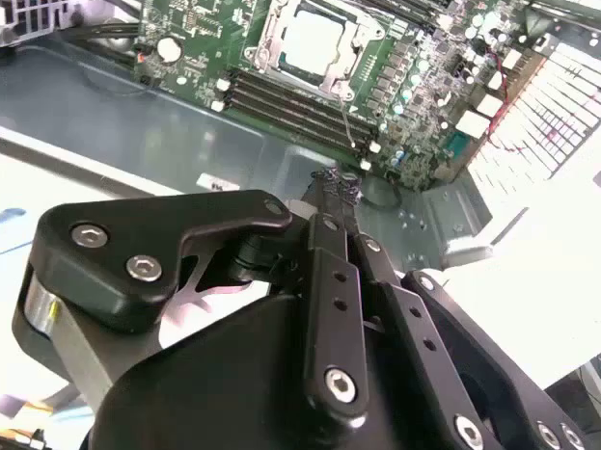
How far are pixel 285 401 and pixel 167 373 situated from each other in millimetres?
20

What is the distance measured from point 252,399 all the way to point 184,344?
0.049 feet

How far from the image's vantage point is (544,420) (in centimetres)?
7.9

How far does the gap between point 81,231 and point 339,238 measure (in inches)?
2.64

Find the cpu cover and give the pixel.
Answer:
[272,22]

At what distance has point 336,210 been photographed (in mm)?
134

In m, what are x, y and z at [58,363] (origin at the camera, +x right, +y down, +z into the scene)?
(-0.051, 0.029, 0.079)

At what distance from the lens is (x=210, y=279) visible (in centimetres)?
10.3

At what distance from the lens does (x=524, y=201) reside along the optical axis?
189 millimetres

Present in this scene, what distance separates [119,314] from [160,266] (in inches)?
0.45

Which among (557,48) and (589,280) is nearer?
(557,48)

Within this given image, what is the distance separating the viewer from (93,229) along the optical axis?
2.89 inches

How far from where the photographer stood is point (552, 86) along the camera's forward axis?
163mm

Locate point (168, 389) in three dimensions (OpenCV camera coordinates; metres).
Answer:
(-0.020, 0.025, 0.057)

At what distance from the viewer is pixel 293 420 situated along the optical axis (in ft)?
0.199

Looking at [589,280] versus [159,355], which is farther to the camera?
[589,280]

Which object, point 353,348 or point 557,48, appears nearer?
point 353,348

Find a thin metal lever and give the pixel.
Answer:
(347,127)

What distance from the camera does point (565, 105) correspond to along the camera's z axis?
16.5cm
